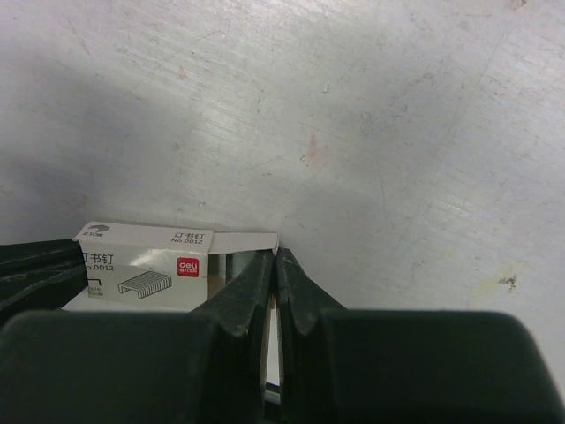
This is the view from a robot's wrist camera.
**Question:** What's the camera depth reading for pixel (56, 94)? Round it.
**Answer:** 0.13 meters

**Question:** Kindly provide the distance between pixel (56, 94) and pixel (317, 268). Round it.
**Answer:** 0.12 meters

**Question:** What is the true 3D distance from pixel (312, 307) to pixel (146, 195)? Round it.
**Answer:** 0.09 meters

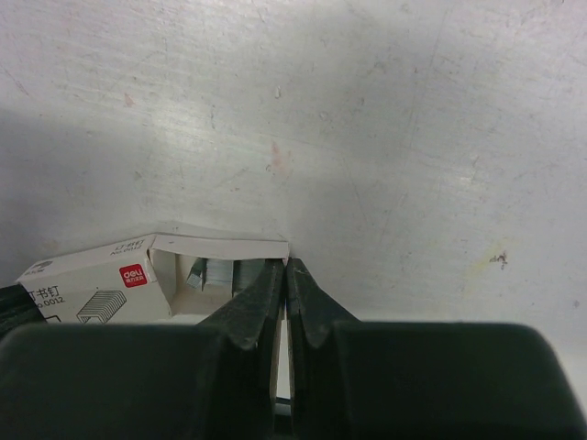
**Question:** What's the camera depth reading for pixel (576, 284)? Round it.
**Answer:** 0.15 meters

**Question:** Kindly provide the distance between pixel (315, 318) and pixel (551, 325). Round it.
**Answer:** 0.14 meters

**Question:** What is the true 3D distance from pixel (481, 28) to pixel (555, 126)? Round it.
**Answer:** 0.04 meters

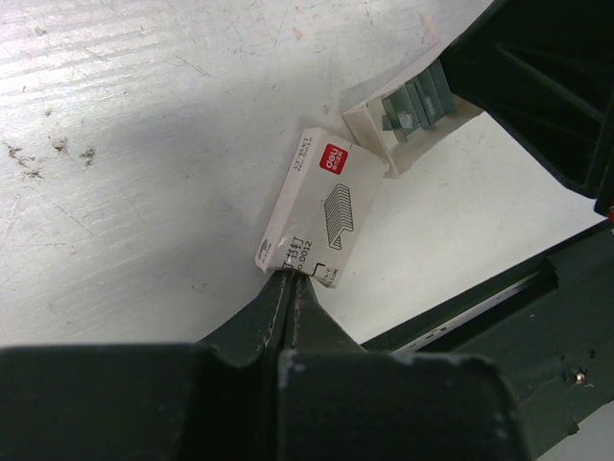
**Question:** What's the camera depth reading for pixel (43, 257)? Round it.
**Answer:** 0.12 meters

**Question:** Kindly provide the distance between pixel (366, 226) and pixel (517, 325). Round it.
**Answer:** 0.13 meters

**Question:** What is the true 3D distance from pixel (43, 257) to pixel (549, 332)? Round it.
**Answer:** 0.27 meters

